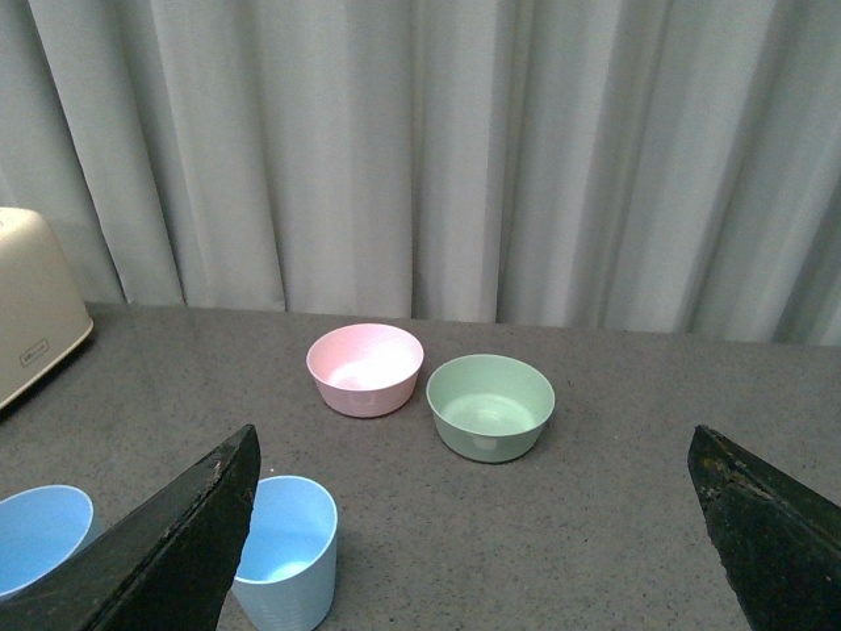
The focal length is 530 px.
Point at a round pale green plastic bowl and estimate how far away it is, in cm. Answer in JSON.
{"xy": [492, 401], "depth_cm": 53.6}
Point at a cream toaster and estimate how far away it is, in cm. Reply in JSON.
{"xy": [45, 321], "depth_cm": 56.0}
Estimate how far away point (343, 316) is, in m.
0.696
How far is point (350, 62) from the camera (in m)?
0.532
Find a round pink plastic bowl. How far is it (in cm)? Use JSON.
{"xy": [363, 367], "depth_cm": 59.1}
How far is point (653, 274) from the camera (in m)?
0.664
